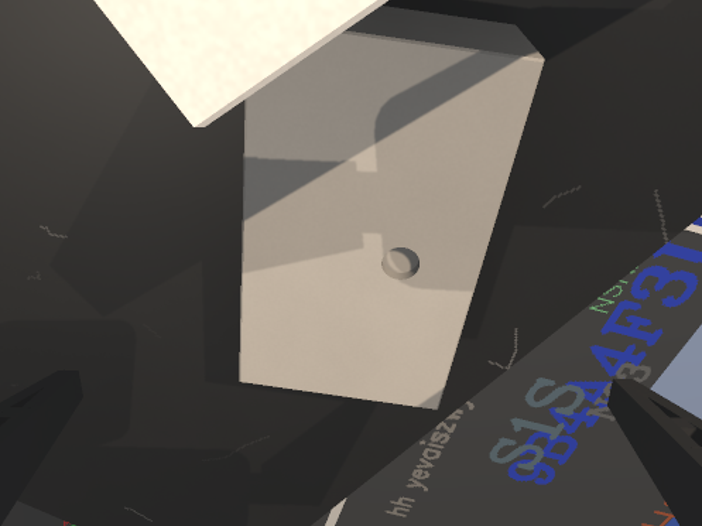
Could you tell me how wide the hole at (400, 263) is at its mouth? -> 9 millimetres
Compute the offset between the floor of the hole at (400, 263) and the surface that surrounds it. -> 3 millimetres
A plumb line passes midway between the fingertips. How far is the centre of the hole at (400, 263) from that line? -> 11 millimetres
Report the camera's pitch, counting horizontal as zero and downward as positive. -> 58 deg
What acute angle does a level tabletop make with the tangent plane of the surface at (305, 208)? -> 0 deg
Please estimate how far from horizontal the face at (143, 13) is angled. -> 0 deg
